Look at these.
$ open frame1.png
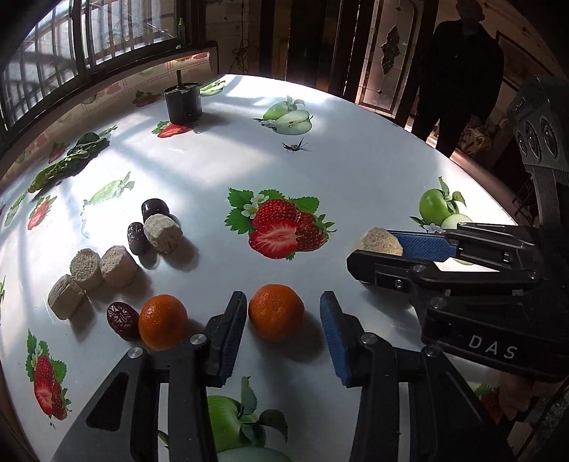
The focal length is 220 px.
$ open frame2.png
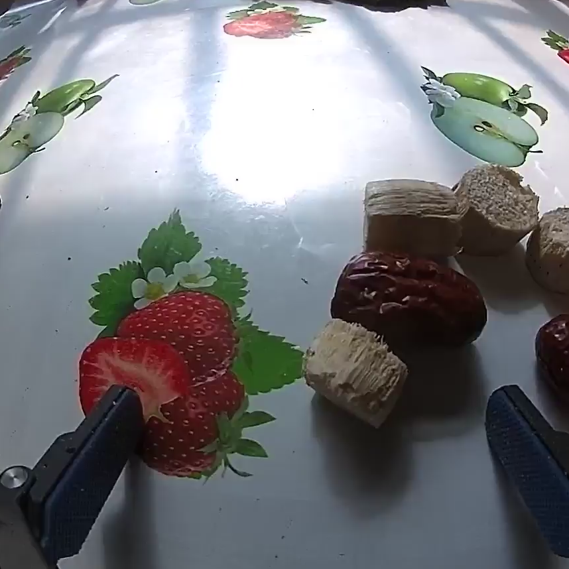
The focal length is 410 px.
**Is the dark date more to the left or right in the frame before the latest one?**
Left.

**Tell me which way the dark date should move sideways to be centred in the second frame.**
Left.

